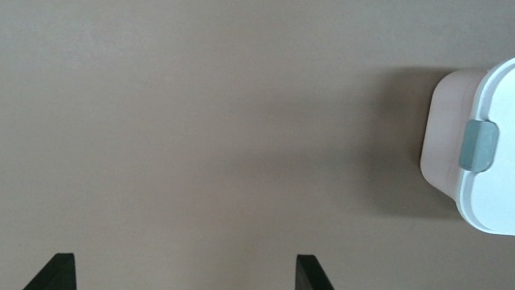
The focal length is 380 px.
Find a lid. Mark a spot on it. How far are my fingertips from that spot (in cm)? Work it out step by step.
Where the fingertips would meet: at (185, 275), depth: about 16.4 cm
Lid: at (486, 199), depth: about 48.5 cm
Ahead = object depth - fingertip depth = 48.5 - 16.4 = 32.1 cm
Right of the fingertips: about 37.3 cm
Down from the fingertips: about 2.4 cm
Straight-line distance = sqrt(ahead^2 + right^2 + down^2) = sqrt(32.1^2 + 37.3^2 + 2.4^2) = 49.3 cm
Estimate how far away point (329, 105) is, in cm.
61.0
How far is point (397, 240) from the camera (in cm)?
65.8
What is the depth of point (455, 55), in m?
0.601
